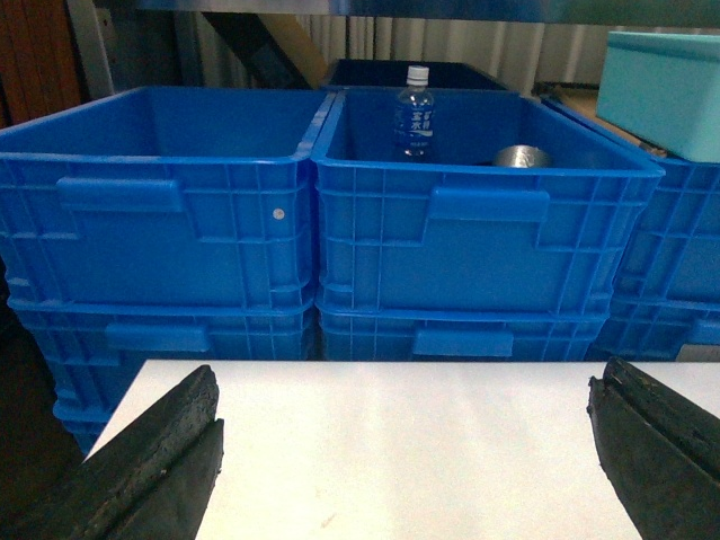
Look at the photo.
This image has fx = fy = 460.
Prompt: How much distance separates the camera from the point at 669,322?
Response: 511 millimetres

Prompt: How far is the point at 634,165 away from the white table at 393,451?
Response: 349 millimetres

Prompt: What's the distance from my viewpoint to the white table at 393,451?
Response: 385 millimetres

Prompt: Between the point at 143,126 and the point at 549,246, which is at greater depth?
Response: the point at 143,126

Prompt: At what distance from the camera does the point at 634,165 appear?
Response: 429 millimetres

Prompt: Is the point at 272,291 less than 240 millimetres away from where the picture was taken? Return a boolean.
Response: false

